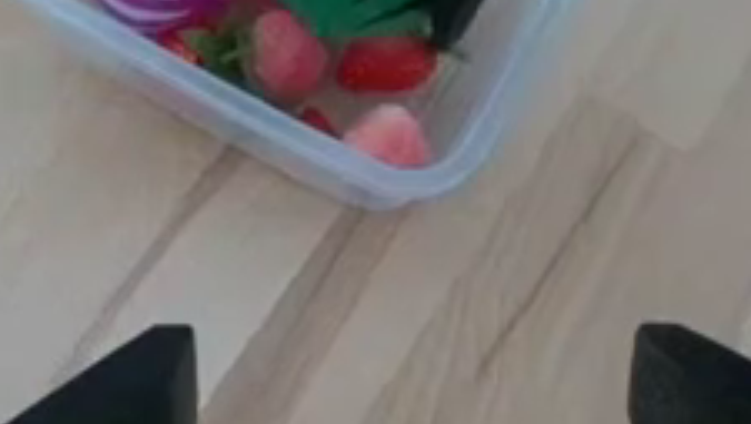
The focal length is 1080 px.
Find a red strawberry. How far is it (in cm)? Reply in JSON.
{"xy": [298, 68], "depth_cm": 34.7}
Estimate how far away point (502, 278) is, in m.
0.380
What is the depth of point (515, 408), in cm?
36.8
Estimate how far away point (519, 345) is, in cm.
37.4
